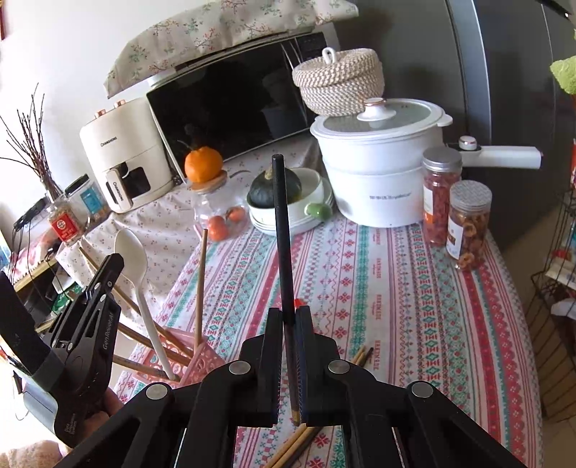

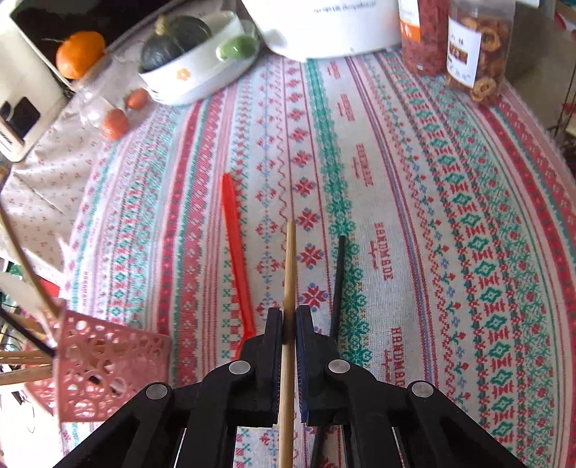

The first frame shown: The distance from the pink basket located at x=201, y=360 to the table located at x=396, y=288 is 0.272 meters.
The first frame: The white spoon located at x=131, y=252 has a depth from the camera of 0.233 meters.
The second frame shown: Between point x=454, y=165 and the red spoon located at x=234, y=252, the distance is 0.185 meters.
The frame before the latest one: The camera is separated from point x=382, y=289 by 0.363 meters.
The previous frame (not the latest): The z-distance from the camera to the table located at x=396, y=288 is 0.355 meters.
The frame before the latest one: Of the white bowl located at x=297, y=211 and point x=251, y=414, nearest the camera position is point x=251, y=414.
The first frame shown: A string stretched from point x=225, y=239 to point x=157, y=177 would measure 0.304 meters.
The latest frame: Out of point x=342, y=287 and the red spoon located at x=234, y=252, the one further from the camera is the red spoon located at x=234, y=252.
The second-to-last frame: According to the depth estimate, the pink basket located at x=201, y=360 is 0.249 meters from the camera.
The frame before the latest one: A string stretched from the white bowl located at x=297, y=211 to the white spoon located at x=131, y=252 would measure 0.302 meters.
